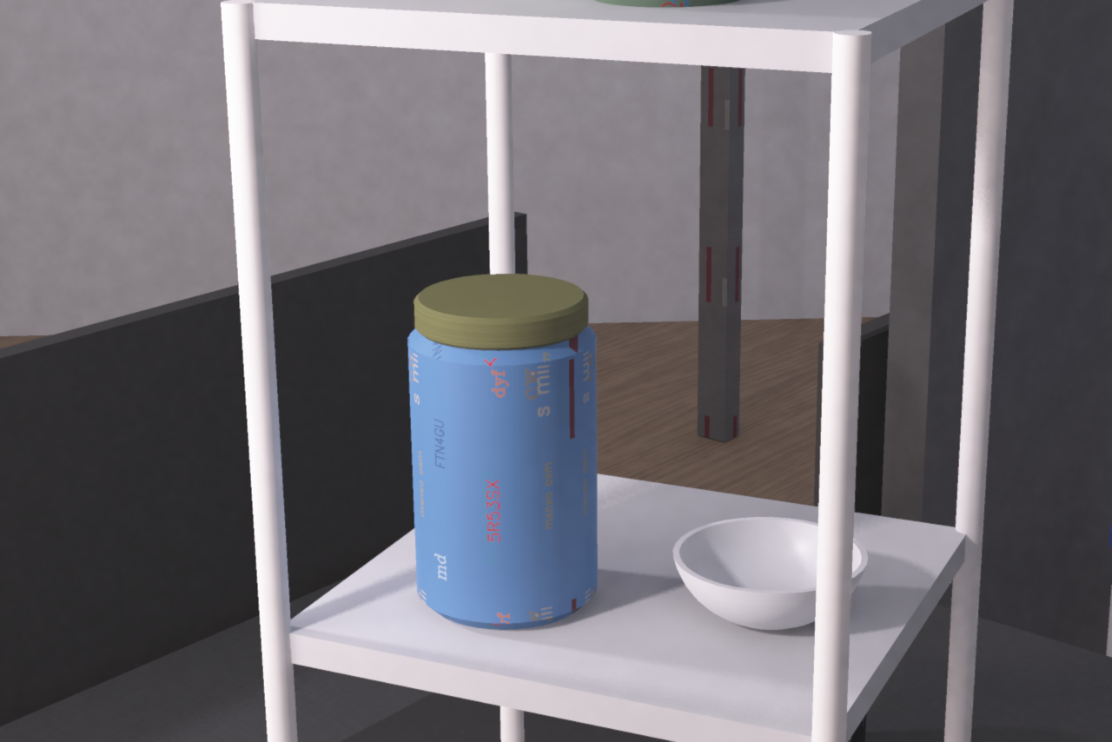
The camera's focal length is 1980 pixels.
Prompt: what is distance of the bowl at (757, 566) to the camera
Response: 37.6 inches

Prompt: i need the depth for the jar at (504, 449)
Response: 34.7 inches

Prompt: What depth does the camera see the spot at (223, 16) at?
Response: 32.5 inches

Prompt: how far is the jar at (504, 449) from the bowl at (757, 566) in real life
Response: 6.0 inches

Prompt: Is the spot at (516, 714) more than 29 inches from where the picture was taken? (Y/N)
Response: Y

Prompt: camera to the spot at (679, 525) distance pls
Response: 40.6 inches

